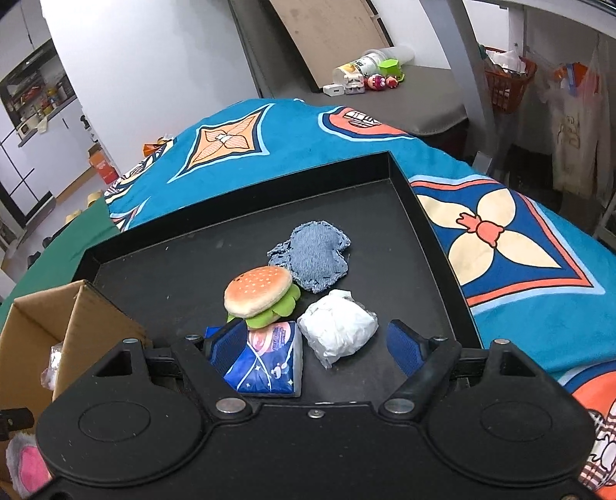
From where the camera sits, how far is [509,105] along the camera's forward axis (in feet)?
1.21

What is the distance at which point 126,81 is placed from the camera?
3.189ft

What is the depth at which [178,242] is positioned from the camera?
29.9 cm

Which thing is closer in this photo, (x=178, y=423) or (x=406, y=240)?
(x=178, y=423)

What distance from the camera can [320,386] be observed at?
17.6 centimetres

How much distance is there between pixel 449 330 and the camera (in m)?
0.18

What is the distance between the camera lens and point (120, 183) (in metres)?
0.48

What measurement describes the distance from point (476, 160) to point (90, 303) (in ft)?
2.22

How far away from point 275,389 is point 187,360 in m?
0.10

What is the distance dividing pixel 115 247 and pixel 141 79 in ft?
4.11

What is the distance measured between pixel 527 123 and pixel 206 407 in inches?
32.20

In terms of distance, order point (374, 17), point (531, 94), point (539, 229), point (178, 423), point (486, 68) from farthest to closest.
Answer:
point (374, 17) → point (531, 94) → point (486, 68) → point (539, 229) → point (178, 423)

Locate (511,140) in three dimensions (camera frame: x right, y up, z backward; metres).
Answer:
(0.499, 0.290, -0.568)

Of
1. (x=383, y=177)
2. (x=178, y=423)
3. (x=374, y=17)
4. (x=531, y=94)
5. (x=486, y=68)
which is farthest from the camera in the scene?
(x=374, y=17)

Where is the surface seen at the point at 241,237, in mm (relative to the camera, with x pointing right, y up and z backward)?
(-73, 16, -277)

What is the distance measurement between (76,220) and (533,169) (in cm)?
103.6

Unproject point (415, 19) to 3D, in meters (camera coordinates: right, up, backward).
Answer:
(0.277, 0.654, -0.565)

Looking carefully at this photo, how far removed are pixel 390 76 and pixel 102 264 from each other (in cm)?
66.8

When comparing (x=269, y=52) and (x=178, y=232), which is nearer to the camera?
(x=178, y=232)

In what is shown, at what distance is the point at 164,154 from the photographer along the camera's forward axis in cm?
47.4

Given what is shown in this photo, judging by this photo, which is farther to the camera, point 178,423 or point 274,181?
point 274,181

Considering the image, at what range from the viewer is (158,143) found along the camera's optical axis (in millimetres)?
1154

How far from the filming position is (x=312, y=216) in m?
0.27
